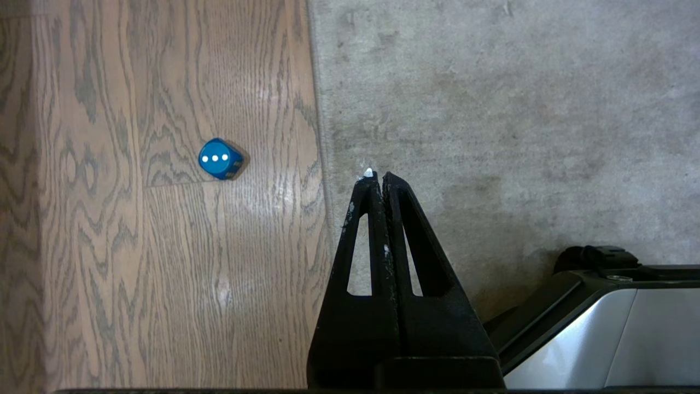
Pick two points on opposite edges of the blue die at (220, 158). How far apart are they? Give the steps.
Physical size ≈ 5.1 cm
Endpoints: (209, 173), (230, 146)
Apparent size = √((230 − 209)² + (173 − 146)²) = 34 px
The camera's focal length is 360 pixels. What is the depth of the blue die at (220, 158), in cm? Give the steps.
Distance = focal length × physical size / apparent size = 360 × 5.1 / 34 = 54.0 cm
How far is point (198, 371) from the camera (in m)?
0.57
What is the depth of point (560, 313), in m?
0.34
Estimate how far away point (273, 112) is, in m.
0.57
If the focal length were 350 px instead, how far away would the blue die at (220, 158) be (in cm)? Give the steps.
Distance = focal length × physical size / apparent size = 350 × 5.1 / 34 = 52.5 cm
